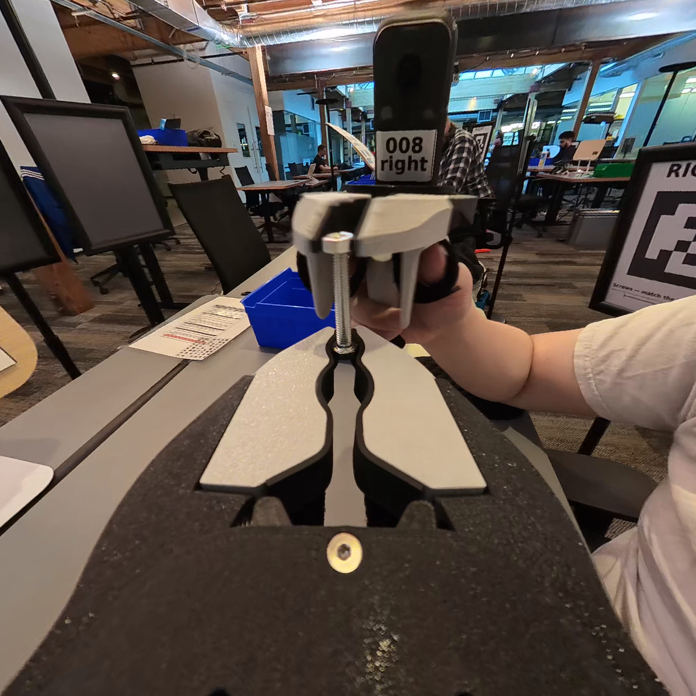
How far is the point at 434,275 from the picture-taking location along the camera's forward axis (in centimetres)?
16.9

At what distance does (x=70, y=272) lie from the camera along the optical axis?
7.958ft

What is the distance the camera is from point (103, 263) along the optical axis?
150.83 inches

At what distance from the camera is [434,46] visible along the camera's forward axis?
156mm

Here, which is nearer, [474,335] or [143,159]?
[474,335]

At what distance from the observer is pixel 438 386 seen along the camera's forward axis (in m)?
0.09

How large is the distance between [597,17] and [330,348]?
6949 millimetres

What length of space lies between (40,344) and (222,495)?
9.815 feet

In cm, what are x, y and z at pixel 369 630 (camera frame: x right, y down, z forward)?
(0.3, 4.0, 4.1)

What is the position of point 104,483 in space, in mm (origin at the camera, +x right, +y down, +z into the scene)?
(-291, 161, 349)

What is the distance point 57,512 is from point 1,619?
9.3 centimetres

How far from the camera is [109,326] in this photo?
2.31 metres

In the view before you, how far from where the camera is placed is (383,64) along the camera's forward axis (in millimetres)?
166

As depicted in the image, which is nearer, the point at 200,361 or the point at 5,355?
the point at 5,355

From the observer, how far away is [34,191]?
2417 mm

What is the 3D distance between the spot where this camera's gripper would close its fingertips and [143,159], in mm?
1004

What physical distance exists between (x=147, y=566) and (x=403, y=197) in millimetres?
133

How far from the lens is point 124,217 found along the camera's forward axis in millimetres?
786

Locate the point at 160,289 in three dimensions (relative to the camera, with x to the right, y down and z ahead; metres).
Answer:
(-1.559, -0.487, 2.427)

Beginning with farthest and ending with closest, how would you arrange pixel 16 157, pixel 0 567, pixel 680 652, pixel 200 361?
pixel 16 157 → pixel 200 361 → pixel 0 567 → pixel 680 652

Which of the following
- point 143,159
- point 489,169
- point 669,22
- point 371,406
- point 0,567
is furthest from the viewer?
point 669,22

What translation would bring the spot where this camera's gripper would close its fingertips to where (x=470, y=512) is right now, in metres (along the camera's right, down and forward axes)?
(0.026, 0.041, -0.085)

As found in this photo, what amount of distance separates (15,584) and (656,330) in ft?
2.04

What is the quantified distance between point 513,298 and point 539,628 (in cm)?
277.6

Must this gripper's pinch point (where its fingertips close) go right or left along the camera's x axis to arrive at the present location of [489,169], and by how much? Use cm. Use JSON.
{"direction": "right", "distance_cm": 107.4}

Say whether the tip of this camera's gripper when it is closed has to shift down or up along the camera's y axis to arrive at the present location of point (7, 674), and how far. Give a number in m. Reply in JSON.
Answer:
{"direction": "down", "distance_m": 0.251}
